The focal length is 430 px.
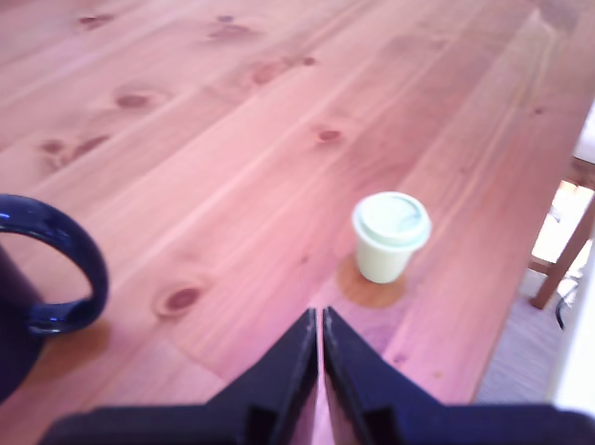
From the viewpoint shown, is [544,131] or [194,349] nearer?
[194,349]

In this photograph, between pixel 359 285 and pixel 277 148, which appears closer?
pixel 359 285

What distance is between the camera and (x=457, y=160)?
0.299 m

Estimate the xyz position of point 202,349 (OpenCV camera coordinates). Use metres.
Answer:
(-0.045, 0.060, 0.204)

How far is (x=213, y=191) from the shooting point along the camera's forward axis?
10.72 inches

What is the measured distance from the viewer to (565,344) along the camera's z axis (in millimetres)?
216

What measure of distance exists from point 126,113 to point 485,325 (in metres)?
0.278

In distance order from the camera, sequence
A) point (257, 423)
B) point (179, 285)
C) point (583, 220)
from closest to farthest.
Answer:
point (257, 423) < point (179, 285) < point (583, 220)

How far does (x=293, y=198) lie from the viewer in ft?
0.888

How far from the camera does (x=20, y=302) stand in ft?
0.607

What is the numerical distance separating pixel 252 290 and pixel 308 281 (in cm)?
3.0

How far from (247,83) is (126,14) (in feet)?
0.560

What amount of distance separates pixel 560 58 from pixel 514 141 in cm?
14.7

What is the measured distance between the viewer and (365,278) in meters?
0.233

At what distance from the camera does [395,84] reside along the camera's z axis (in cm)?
35.9

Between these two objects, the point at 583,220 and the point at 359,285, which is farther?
the point at 583,220

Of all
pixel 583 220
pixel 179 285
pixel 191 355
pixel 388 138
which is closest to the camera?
pixel 191 355

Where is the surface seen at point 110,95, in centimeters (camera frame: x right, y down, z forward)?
(-14.4, -9.8, 33.7)

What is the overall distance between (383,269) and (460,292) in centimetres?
4.5

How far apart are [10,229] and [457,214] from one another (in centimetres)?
22.8

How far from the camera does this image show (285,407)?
7.5cm

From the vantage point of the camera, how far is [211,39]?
1.311 ft

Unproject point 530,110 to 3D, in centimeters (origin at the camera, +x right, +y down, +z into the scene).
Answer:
(18.2, -8.8, 34.0)
